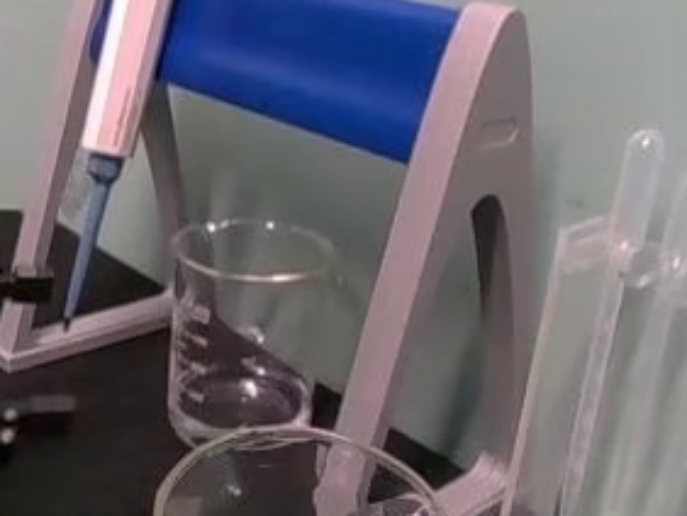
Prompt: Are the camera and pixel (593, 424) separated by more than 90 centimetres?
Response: no

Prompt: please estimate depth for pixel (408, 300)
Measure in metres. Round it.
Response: 0.41

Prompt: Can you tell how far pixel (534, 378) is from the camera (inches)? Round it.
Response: 17

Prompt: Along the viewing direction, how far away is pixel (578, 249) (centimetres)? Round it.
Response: 41

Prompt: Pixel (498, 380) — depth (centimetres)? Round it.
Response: 51

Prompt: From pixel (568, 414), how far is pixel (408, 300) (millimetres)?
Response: 105

